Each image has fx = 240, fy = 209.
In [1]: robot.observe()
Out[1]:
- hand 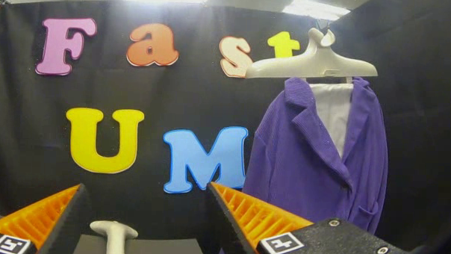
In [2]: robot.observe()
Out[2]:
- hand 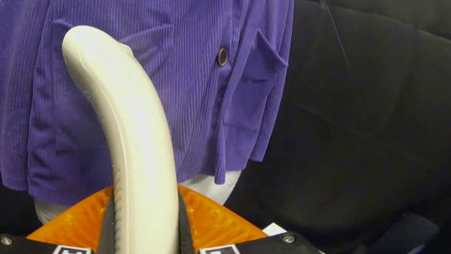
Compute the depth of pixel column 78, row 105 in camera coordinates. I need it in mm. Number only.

183

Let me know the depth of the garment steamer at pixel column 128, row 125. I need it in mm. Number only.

113

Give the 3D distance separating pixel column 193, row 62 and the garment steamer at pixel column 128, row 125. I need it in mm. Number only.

157

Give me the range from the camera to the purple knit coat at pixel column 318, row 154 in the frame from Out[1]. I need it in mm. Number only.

469

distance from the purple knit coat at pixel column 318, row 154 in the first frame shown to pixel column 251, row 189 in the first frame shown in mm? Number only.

155

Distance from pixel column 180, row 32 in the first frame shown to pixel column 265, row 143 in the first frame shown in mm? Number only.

795

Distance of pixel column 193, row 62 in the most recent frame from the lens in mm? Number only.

249

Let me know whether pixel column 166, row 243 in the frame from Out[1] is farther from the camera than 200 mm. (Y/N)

Y

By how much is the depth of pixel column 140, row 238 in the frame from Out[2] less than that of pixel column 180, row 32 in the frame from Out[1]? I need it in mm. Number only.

933

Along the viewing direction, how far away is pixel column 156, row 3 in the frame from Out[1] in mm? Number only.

1005

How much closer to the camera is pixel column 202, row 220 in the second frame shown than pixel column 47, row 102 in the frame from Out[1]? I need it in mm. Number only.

672

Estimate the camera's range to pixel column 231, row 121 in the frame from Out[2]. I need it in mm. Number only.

331

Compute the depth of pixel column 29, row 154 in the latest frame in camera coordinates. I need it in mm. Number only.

177

